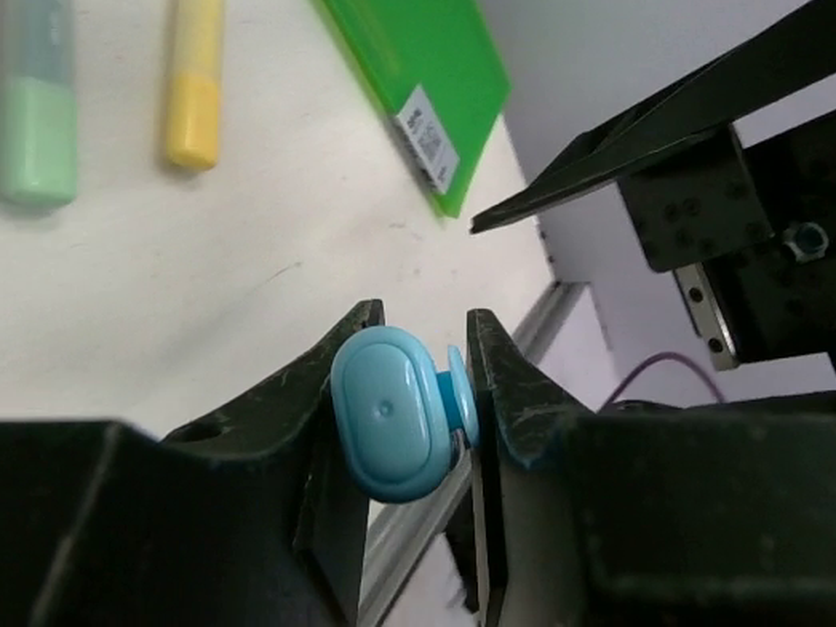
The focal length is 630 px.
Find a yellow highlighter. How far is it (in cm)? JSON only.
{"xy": [194, 83], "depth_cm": 28.9}
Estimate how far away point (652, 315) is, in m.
0.736
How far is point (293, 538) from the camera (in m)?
0.070
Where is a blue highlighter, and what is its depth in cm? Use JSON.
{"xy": [400, 411], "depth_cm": 8.4}
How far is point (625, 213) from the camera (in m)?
0.693
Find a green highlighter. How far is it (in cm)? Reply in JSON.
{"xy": [34, 83], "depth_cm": 23.7}
